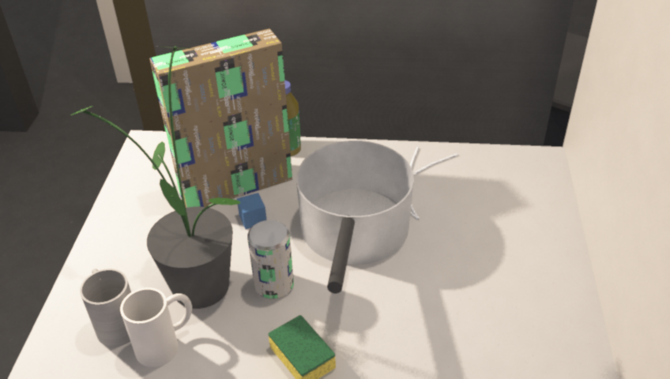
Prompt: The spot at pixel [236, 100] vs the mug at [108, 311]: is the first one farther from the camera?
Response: Yes

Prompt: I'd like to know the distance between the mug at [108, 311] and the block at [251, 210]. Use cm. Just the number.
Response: 32

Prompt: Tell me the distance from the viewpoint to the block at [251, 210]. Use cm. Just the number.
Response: 129

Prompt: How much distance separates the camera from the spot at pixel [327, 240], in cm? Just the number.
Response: 122

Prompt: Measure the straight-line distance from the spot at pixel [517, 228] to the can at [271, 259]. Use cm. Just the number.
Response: 46

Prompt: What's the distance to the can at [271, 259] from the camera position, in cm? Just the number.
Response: 112

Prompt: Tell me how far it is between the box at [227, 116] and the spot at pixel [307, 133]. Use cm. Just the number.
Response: 58

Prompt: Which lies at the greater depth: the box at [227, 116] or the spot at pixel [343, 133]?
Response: spot at pixel [343, 133]

